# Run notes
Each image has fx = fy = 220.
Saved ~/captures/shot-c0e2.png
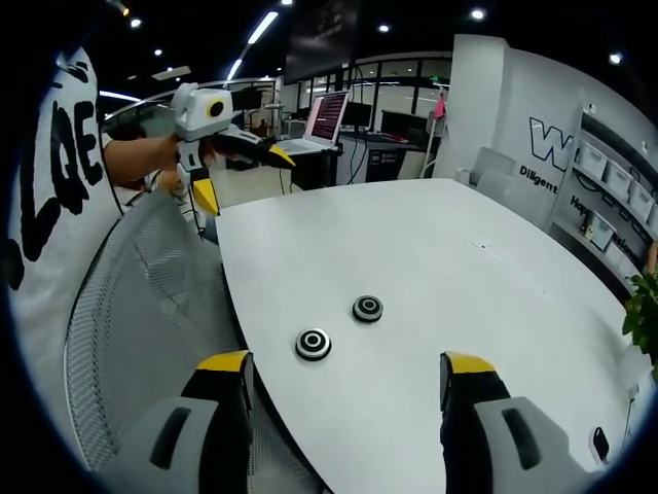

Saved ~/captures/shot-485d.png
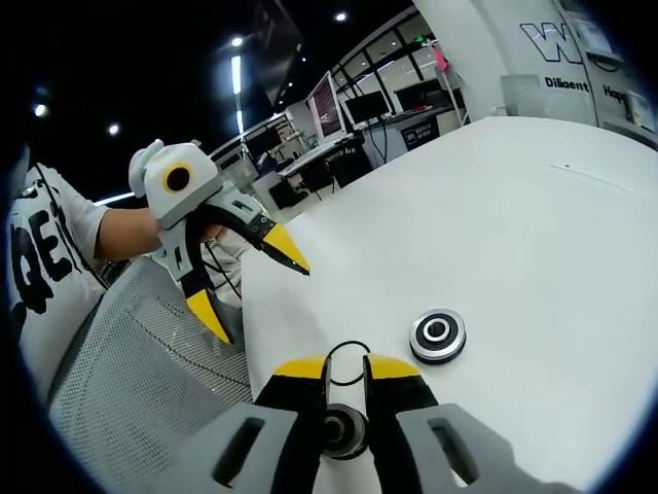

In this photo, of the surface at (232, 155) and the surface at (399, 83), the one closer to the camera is the surface at (399, 83).
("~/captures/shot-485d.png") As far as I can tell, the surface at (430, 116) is 1.734 m from the camera.
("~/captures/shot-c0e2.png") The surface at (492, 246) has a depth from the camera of 0.518 m.
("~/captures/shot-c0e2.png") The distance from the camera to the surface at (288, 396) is 0.205 m.
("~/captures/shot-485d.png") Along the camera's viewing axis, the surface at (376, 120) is 2.286 m out.
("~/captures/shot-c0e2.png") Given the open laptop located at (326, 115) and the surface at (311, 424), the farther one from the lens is the open laptop located at (326, 115).
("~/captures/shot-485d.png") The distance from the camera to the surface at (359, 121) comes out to 2.228 m.
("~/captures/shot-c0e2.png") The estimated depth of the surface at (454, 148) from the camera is 2.129 m.
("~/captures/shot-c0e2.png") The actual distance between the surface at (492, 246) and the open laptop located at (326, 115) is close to 0.795 m.
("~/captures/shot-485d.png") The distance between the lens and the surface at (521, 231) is 0.182 m.
